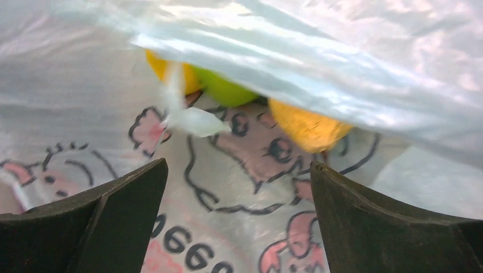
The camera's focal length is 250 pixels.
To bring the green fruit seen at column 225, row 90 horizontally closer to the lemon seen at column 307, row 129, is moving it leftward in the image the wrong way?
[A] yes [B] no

[A]

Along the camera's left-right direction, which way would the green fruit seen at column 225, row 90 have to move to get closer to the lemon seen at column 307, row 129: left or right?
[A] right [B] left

[A]

